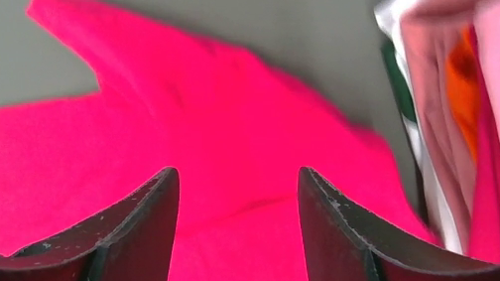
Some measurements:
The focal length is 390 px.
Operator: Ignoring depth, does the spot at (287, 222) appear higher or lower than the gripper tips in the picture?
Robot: lower
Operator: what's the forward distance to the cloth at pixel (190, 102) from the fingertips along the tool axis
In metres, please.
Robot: 0.103 m
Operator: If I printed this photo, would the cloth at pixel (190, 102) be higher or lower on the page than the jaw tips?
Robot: higher
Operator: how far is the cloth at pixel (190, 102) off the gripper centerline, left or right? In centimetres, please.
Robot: 3.5 cm left
